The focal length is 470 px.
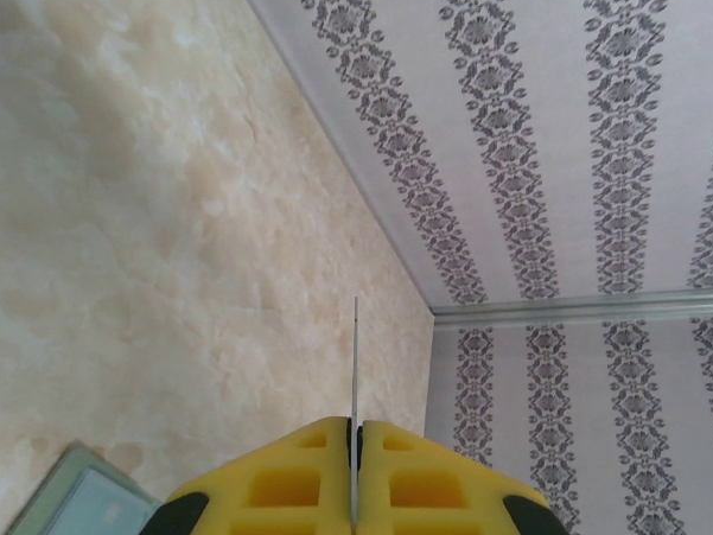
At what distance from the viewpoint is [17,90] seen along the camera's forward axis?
25.6 centimetres

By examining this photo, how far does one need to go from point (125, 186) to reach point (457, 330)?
782mm

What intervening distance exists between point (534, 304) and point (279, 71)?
2.154 ft

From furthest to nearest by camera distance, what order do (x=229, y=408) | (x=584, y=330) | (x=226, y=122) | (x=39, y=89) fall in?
(x=584, y=330), (x=226, y=122), (x=229, y=408), (x=39, y=89)

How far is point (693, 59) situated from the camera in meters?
0.483

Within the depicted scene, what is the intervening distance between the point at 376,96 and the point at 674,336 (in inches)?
25.83

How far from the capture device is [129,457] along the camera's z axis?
29.6 centimetres

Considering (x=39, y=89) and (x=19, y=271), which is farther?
(x=39, y=89)

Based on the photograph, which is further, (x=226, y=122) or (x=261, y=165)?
(x=261, y=165)

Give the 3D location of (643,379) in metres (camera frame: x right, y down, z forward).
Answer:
(0.484, 0.188, 0.783)

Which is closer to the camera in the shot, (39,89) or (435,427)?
(39,89)

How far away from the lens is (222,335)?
385 mm

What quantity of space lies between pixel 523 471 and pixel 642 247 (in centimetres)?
41.4

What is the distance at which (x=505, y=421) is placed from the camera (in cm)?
83.6

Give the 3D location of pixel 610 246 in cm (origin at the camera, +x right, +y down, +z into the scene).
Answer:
(40.5, -3.4, 74.5)

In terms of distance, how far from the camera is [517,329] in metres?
0.926

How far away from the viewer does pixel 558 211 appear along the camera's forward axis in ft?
2.297

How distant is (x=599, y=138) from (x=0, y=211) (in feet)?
2.002

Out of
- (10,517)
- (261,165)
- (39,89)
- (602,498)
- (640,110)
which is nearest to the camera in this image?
(10,517)

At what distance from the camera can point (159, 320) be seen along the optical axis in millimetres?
329

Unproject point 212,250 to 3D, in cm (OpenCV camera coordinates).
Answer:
(-11.9, -1.4, 38.5)

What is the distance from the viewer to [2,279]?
23.9cm

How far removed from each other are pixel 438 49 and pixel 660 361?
0.643 metres
